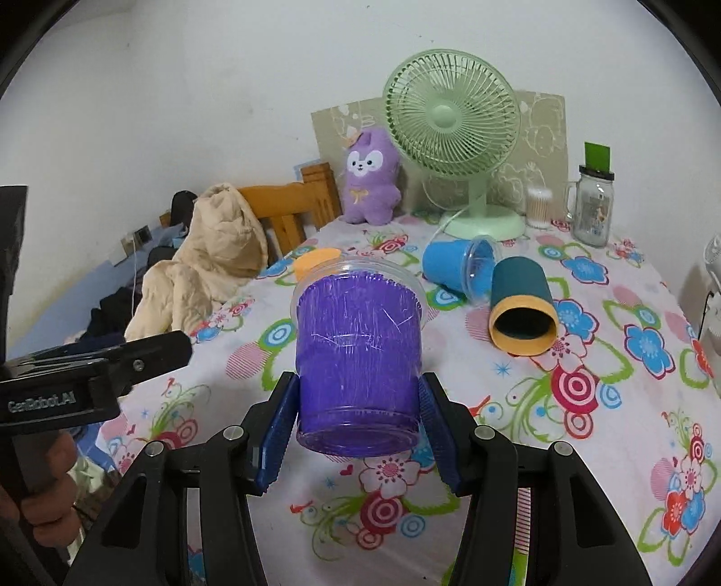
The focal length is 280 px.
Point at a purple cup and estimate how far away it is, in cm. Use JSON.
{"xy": [359, 318], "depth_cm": 11.4}
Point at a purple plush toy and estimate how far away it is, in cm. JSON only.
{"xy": [371, 194], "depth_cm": 54.4}
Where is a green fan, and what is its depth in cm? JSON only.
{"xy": [451, 111], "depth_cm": 29.4}
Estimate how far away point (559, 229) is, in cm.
43.2
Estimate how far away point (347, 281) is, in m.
0.123
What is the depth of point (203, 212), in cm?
66.1
